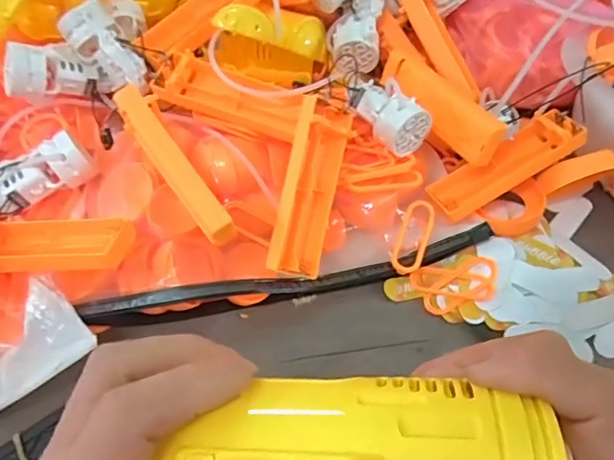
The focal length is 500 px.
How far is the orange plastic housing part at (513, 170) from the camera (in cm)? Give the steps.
Endpoints: (438, 206), (575, 122)
Physical span ≈ 11.6 cm
Apparent span = √((575 − 438)² + (206 − 122)²) = 161 px
Depth = focal length × physical span ÷ apparent span = 500 × 11.6 ÷ 161 = 36.0 cm
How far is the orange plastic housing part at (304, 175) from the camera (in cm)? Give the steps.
Endpoints: (330, 106), (291, 274)
Physical span ≈ 10.9 cm
Apparent span = √((330 − 291)² + (274 − 106)²) = 172 px
Depth = focal length × physical span ÷ apparent span = 500 × 10.9 ÷ 172 = 31.7 cm
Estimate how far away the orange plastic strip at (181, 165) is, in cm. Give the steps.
Endpoints: (119, 89), (228, 241)
Physical span ≈ 11.4 cm
Apparent span = √((228 − 119)² + (241 − 89)²) = 187 px
Depth = focal length × physical span ÷ apparent span = 500 × 11.4 ÷ 187 = 30.5 cm
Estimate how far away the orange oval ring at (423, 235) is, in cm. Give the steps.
Endpoints: (424, 200), (401, 275)
Physical span ≈ 5.4 cm
Apparent span = √((424 − 401)² + (275 − 200)²) = 78 px
Depth = focal length × physical span ÷ apparent span = 500 × 5.4 ÷ 78 = 34.6 cm
